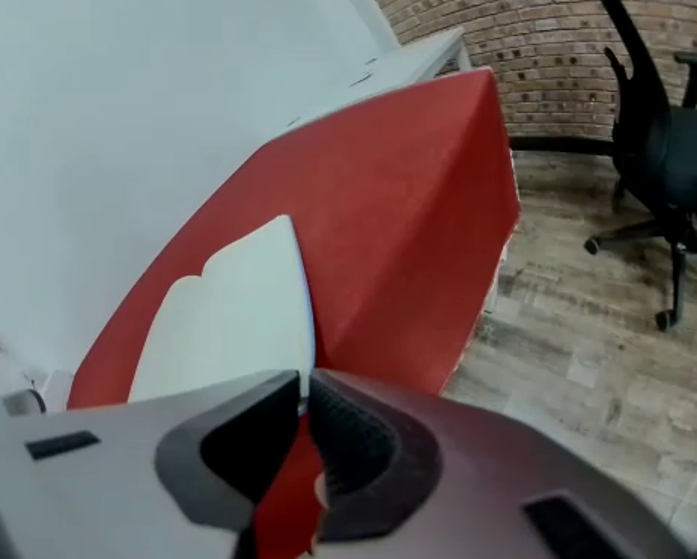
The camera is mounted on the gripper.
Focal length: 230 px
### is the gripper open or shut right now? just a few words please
looks closed

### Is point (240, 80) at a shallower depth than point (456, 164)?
Nope

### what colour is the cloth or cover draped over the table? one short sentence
it's red.

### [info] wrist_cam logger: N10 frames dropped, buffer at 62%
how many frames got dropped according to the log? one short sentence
the log says N10 frames were dropped.

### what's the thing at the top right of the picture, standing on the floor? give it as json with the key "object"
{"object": "office chair"}

